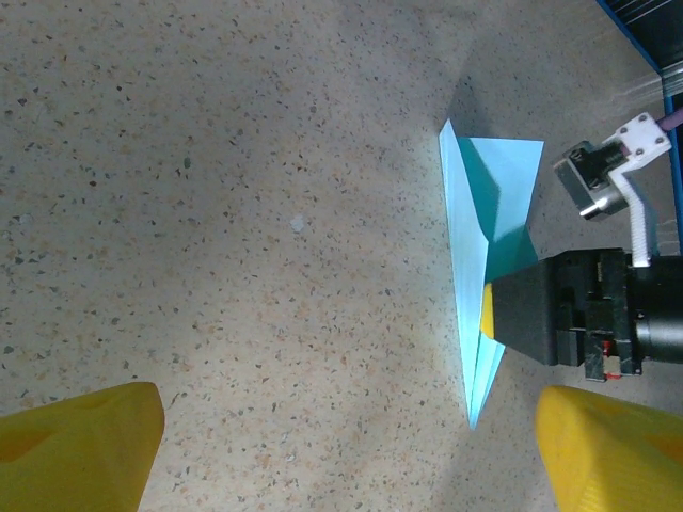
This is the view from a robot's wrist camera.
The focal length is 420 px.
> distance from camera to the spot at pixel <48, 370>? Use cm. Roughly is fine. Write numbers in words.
Fifteen centimetres.
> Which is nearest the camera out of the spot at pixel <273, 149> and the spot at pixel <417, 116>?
The spot at pixel <273, 149>.
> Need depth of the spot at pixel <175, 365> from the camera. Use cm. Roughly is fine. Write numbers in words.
Eighteen centimetres.
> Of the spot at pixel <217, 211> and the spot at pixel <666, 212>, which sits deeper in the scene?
The spot at pixel <666, 212>.
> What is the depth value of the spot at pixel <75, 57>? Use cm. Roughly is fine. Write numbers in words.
Seventeen centimetres.
